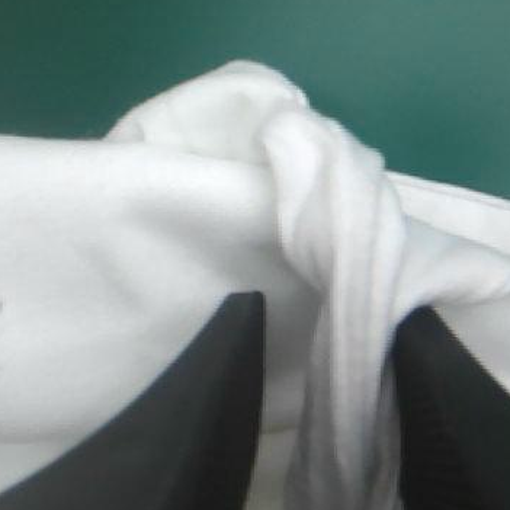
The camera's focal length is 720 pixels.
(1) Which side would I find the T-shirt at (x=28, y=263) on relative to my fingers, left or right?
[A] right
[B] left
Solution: B
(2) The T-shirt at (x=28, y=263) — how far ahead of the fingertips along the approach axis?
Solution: 13 millimeters
